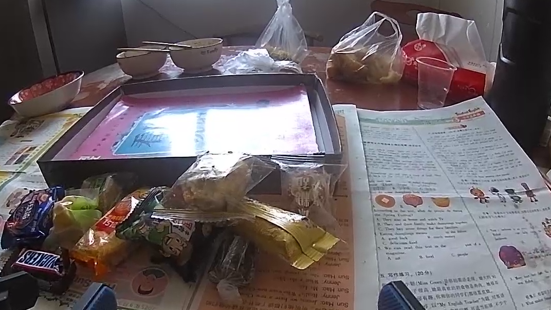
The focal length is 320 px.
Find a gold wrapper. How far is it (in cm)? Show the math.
Position in the image: (285, 234)
Endpoints: (240, 210), (323, 254)
Size in pixels = √((323 − 240)² + (254 − 210)²) = 94 px
Physical size ≈ 6.0 cm
Depth = focal length × physical size ÷ size in pixels = 320 × 6.0 ÷ 94 = 20.4 cm
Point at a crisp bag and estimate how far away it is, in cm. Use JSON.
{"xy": [365, 55], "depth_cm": 48.6}
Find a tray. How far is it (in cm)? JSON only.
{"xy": [59, 166], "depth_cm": 27.3}
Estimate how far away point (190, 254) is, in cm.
20.5
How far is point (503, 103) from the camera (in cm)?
31.8
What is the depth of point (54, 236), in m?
0.22
